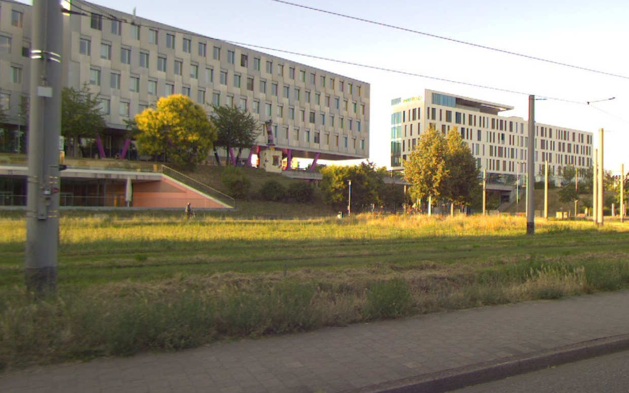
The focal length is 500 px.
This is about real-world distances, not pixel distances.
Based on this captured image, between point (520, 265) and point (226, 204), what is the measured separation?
4982cm

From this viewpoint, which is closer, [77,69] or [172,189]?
[172,189]

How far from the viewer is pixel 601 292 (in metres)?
7.67

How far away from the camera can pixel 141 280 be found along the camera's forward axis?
8156 millimetres

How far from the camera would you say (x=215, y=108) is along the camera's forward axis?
72550 millimetres

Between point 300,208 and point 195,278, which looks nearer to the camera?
point 195,278

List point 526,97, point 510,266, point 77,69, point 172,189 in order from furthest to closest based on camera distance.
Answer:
1. point 77,69
2. point 172,189
3. point 526,97
4. point 510,266

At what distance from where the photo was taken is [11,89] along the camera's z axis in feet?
237

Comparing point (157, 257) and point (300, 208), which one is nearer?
point (157, 257)

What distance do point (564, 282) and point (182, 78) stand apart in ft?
261

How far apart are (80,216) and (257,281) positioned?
3607 cm

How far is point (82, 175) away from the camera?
59387mm

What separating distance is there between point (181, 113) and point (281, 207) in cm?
1647

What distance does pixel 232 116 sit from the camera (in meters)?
72.0

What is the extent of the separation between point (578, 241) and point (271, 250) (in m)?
10.5

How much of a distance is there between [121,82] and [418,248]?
7064 centimetres

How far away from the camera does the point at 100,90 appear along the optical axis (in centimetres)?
7278

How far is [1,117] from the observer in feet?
201

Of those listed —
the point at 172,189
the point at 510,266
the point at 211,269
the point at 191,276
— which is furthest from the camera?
the point at 172,189

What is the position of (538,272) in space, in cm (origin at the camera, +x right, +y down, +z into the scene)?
(397, 130, 855)

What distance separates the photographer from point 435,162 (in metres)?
50.5

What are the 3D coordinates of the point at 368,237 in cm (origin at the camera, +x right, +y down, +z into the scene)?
(205, 145, 1843)

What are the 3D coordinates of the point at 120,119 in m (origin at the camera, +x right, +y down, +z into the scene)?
(-27.52, -10.63, 74.48)
